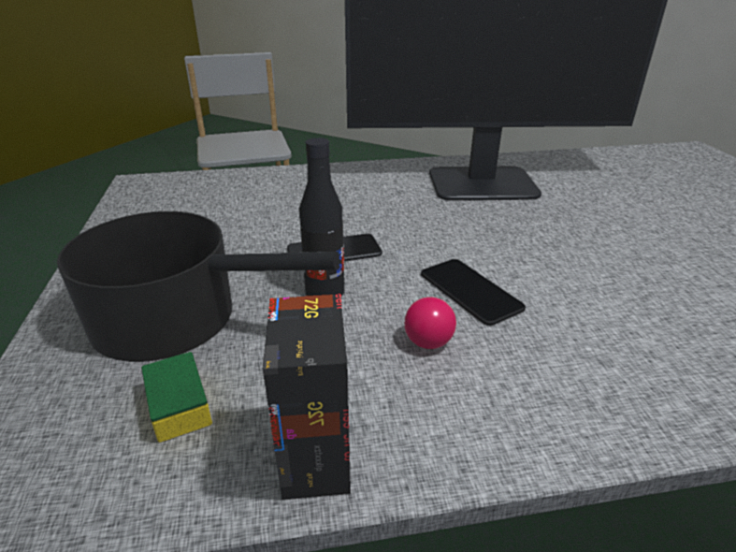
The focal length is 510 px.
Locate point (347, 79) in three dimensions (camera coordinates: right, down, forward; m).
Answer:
(-0.040, -0.382, 0.991)

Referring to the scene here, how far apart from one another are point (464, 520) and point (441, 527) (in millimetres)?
22

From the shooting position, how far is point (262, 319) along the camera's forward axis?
718 mm

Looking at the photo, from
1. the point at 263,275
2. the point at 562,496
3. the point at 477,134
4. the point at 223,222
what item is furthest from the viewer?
the point at 477,134

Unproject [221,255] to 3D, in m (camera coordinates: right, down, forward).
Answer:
(-0.182, -0.025, 0.635)

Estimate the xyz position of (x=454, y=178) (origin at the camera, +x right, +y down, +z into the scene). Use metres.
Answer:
(0.190, -0.216, 1.128)

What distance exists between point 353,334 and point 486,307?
0.645 ft

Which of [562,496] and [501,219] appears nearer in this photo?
[562,496]

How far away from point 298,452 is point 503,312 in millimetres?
385

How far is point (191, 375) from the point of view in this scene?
1.868 feet

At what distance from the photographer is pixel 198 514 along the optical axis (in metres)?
0.472

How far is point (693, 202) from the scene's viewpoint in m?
1.049

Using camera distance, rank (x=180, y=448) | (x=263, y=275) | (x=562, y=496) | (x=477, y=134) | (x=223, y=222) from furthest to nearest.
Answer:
(x=477, y=134) > (x=223, y=222) > (x=263, y=275) > (x=180, y=448) > (x=562, y=496)

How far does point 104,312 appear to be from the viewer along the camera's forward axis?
601 mm

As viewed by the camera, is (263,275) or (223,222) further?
(223,222)

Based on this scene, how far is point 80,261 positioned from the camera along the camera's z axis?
2.258ft

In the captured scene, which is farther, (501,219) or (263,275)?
(501,219)

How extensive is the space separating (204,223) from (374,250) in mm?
281

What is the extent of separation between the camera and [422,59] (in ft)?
3.201

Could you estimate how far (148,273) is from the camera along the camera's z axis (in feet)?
2.573

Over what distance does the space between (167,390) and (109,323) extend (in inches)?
5.08

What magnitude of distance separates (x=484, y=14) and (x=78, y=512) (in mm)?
968

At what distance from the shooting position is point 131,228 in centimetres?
74.1
